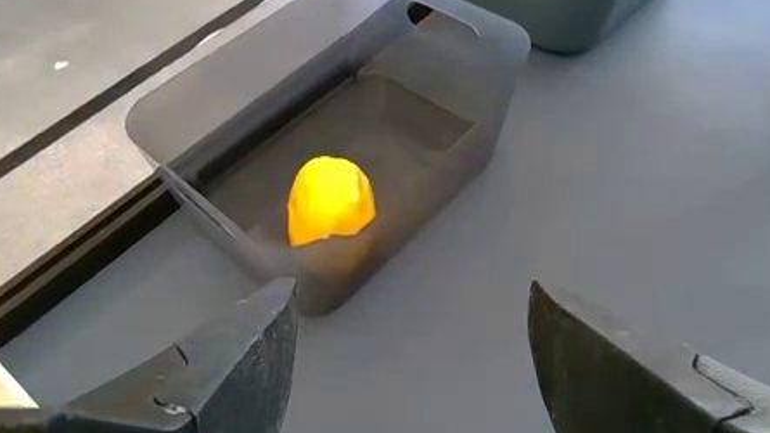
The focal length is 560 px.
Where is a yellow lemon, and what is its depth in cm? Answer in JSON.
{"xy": [331, 206], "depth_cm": 29.0}
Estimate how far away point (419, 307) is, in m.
0.303
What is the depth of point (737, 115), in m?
0.365
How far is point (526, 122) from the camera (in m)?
0.377
